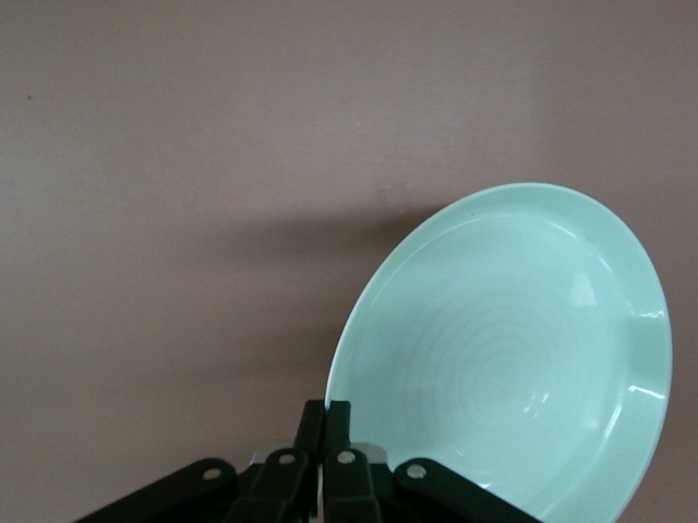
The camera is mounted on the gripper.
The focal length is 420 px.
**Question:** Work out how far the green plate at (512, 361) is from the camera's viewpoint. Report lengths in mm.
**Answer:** 183

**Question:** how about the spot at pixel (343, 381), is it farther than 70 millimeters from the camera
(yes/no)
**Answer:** Yes.

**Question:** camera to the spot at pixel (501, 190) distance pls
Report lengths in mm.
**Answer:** 156

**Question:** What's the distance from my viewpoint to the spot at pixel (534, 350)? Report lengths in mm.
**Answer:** 184

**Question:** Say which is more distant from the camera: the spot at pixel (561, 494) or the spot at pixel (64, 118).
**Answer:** spot at pixel (64, 118)

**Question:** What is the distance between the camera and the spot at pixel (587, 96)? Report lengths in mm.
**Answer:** 251

